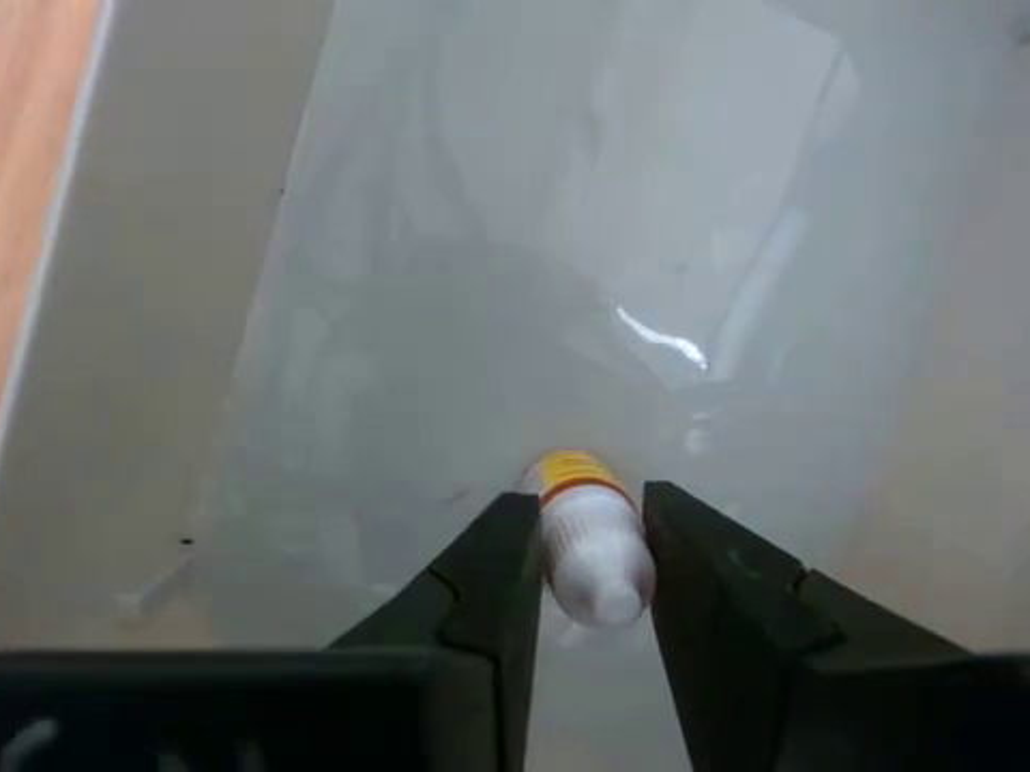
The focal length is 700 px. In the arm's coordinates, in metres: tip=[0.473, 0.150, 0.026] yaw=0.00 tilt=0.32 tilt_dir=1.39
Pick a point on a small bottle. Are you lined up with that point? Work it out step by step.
Small bottle: pixel (584, 543)
Spot straight below the gripper: (590, 507)
Gap right in the image ≈ -0.003 m
Gap up in the image ≈ -0.002 m
Image right, in the arm's axes = (cos(yaw), sin(yaw)) = (cos(0.00), sin(0.00)) = (1.000, 0.000)
Image up, in the arm's axes = (-sin(yaw), cos(yaw)) = (0.000, 1.000)
Move = gap right · image right + gap up · image up = -0.003 · (1.000, 0.000) + (-0.002) · (0.000, 1.000) = (-0.003, -0.002) m
New position = tip + move = (0.473, 0.150) + (-0.003, -0.002) = (0.470, 0.148) m
Distance to move = √((-0.003)² + (-0.002)²) = 0.004 m
Lined up (within 0.02 m)? 0.004 < 0.02, so yes
